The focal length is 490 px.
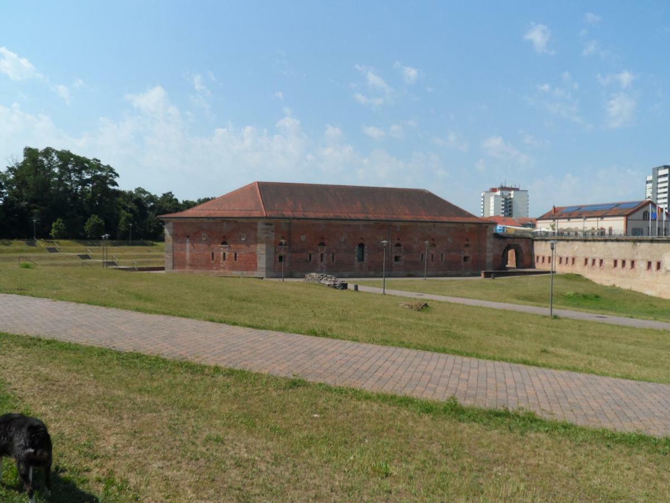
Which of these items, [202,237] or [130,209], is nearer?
[202,237]

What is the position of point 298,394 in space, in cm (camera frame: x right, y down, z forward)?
(-58, 231, 784)

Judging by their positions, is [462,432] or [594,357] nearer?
[462,432]

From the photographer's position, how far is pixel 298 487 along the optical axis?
4922 mm

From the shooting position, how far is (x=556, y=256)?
50.7 metres

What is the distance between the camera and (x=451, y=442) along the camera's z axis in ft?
20.9

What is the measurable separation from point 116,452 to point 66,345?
5439mm

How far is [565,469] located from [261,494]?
362cm

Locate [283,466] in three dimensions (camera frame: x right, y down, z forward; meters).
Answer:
(-0.57, 2.36, 5.32)

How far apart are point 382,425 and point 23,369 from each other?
5797 mm

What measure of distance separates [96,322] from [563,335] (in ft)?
50.4

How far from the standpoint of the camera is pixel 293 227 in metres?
41.7

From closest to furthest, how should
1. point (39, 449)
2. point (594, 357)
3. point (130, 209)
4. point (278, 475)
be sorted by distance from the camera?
1. point (39, 449)
2. point (278, 475)
3. point (594, 357)
4. point (130, 209)

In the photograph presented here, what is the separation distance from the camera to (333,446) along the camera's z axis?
19.6 ft

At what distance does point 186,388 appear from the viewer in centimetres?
780

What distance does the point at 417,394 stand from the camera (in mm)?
8336

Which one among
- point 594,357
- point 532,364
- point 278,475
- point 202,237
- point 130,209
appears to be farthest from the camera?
point 130,209

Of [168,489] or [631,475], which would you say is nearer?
[168,489]

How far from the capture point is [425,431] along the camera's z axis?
667cm

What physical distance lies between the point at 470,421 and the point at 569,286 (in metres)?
36.7

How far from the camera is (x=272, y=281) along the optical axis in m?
31.6

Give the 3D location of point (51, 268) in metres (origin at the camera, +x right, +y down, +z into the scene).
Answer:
(-17.68, 1.06, 30.34)

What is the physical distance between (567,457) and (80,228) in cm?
6708
